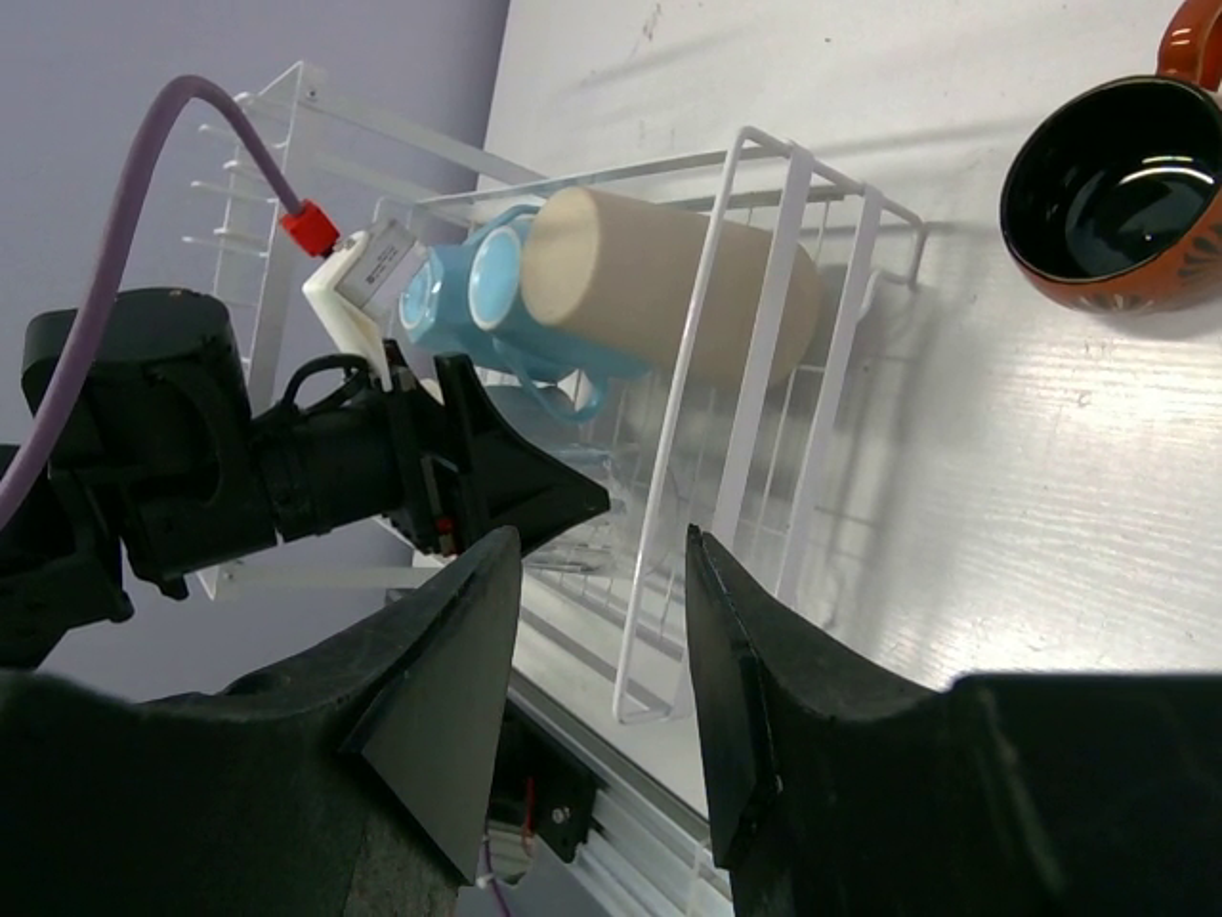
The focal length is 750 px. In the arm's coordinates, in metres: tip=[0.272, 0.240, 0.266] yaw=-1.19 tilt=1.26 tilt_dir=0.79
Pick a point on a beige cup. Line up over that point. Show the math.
Beige cup: pixel (608, 258)
Spot straight below the gripper: (1098, 571)
Gap right in the image ≈ -0.105 m
Gap up in the image ≈ 0.124 m
Image right, in the arm's axes = (cos(yaw), sin(yaw)) = (cos(-1.19), sin(-1.19)) = (0.372, -0.928)
Image up, in the arm's axes = (-sin(yaw), cos(yaw)) = (0.928, 0.372)
Move = gap right × image right + gap up × image up = -0.105 × (0.372, -0.928) + 0.124 × (0.928, 0.372) = (0.076, 0.144) m
Target = tip + move = (0.272, 0.240) + (0.076, 0.144) = (0.348, 0.384) m
Length of the move = √(0.076² + 0.144²) = 0.163 m
Lined up to begin with (within 0.02 m)? 0.163 ≥ 0.02, so no
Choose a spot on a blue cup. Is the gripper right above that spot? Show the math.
Blue cup: pixel (524, 342)
Spot straight below the gripper: (1098, 571)
Gap right in the image ≈ -0.227 m
Gap up in the image ≈ 0.128 m
Image right, in the arm's axes = (cos(yaw), sin(yaw)) = (cos(-1.19), sin(-1.19)) = (0.372, -0.928)
Image up, in the arm's axes = (-sin(yaw), cos(yaw)) = (0.928, 0.372)
Move = gap right × image right + gap up × image up = -0.227 × (0.372, -0.928) + 0.128 × (0.928, 0.372) = (0.034, 0.258) m
Target = tip + move = (0.272, 0.240) + (0.034, 0.258) = (0.306, 0.498) m
Length of the move = √(0.034² + 0.258²) = 0.260 m
Lined up (within 0.02 m)? 0.260 ≥ 0.02, so no
